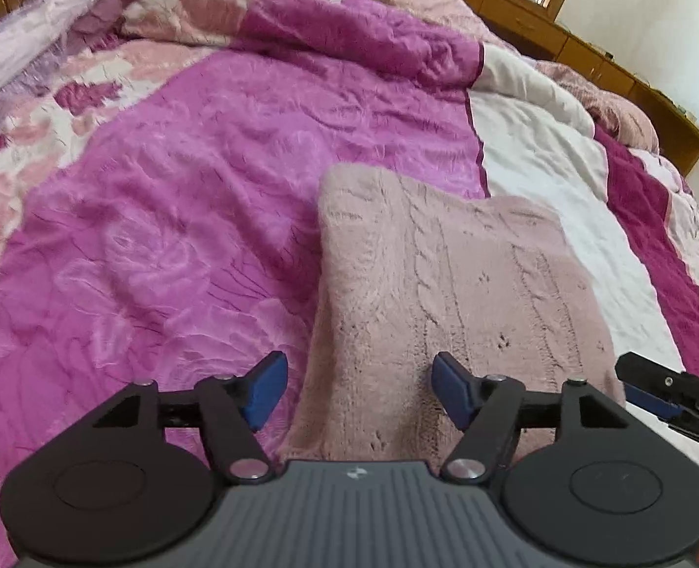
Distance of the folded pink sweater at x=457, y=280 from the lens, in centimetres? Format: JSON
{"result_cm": 19.8}

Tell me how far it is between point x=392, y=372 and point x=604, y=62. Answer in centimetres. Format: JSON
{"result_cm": 264.8}

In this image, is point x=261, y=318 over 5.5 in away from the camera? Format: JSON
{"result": true}

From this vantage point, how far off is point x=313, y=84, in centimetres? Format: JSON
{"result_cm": 44.6}

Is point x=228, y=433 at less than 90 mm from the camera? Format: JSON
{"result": true}

